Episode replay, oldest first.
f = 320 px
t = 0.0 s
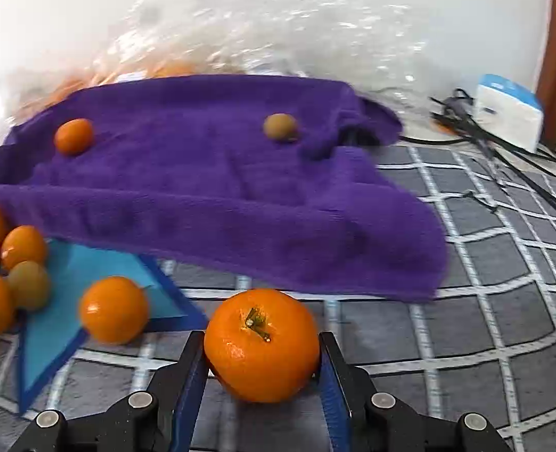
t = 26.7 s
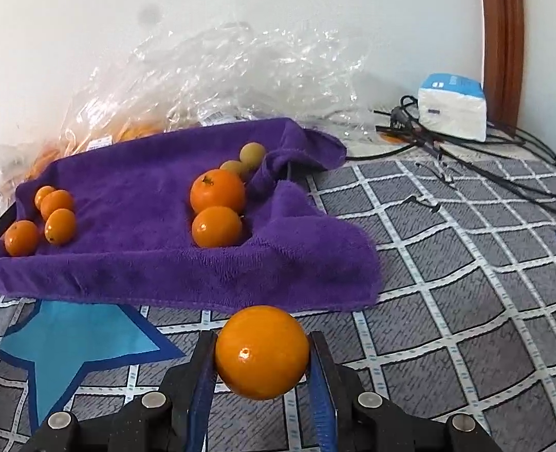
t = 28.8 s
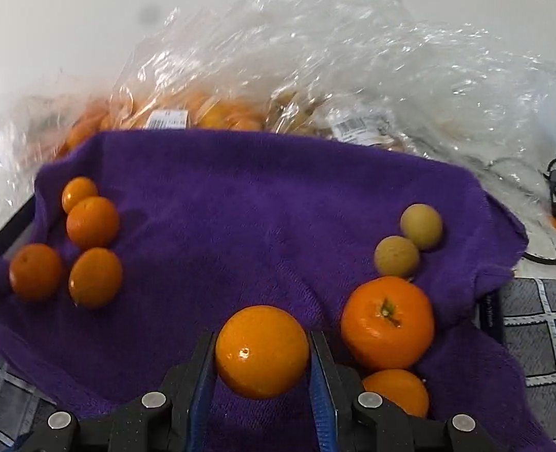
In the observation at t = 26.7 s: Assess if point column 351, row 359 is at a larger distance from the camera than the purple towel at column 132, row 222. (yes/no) No.
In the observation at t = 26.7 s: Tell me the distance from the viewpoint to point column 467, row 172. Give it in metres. 0.268
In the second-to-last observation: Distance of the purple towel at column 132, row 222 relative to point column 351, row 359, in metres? 0.209
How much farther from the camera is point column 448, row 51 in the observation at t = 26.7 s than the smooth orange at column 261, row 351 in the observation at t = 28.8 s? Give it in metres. 0.320
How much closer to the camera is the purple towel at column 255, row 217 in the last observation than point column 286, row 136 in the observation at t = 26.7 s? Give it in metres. 0.076
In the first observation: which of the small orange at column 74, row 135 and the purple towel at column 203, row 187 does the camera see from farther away small orange
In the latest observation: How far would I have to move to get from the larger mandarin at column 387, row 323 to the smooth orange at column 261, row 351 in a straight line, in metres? 0.052
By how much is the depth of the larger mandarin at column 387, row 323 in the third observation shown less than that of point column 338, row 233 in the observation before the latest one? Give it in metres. 0.051
